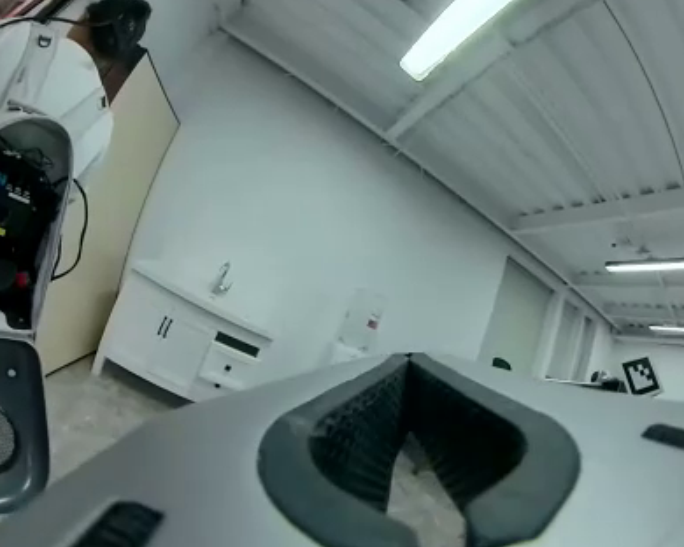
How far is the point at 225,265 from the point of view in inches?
83.24

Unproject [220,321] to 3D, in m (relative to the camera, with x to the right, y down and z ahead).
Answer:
(-0.781, 0.318, 1.733)

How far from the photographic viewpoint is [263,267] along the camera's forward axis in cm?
228.3

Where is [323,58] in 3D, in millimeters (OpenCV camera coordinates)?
(-276, -1971, 2042)

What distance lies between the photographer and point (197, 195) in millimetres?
2107

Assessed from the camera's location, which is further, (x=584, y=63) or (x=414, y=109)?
(x=414, y=109)

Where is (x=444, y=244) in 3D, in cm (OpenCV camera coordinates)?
(115.0, -31.1, 284.7)

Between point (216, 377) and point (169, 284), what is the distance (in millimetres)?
618

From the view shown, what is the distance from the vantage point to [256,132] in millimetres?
2225

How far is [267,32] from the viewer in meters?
1.963

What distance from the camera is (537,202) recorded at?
7.938ft

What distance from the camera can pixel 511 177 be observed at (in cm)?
228.7

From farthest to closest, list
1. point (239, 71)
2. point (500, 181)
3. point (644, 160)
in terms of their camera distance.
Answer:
point (500, 181) → point (239, 71) → point (644, 160)

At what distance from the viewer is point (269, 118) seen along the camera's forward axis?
2.248m

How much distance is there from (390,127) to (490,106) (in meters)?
1.029

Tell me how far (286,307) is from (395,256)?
114.4 centimetres

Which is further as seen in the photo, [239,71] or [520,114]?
[239,71]

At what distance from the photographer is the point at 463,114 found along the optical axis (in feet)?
6.104

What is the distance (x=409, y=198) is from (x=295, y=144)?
128.9 cm

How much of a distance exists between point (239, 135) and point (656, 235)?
4496 mm

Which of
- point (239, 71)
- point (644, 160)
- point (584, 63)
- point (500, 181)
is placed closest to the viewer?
point (584, 63)

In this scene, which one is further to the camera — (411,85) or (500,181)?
(500,181)

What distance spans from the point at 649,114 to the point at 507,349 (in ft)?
11.138
